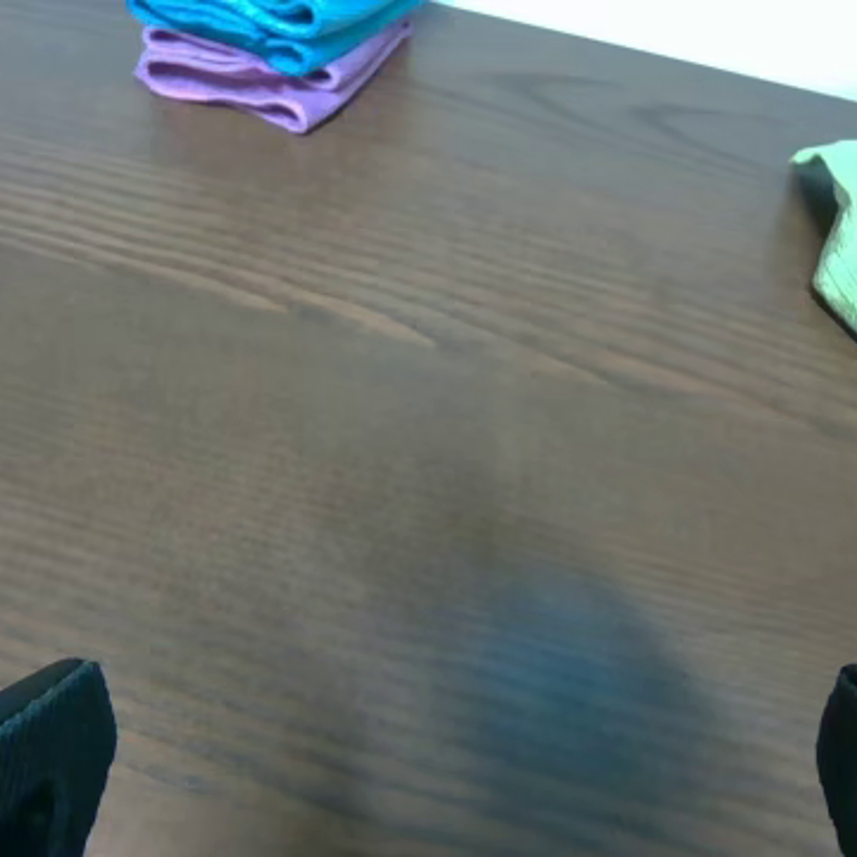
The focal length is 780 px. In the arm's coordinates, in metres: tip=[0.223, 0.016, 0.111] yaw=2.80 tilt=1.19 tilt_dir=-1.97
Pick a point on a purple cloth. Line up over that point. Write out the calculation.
Purple cloth: pixel (194, 70)
Spot straight below the gripper: below the picture
Gap right in the picture ≈ -0.129 m
Gap up in the picture ≈ 0.374 m
Picture right, in the arm's axes = (cos(yaw), sin(yaw)) = (cos(2.80), sin(2.80)) = (-0.942, 0.335)
Picture up, in the arm's axes = (-sin(yaw), cos(yaw)) = (-0.335, -0.942)
Move = gap right · picture right + gap up · picture up = -0.129 · (-0.942, 0.335) + 0.374 · (-0.335, -0.942) = (-0.004, -0.396) m
Goal = tip + move = (0.223, 0.016) + (-0.004, -0.396) = (0.219, -0.380) m
Distance to move = √((-0.004)² + (-0.396)²) = 0.396 m
Lined up to begin with (within 0.02 m)? 0.396 ≥ 0.02, so no
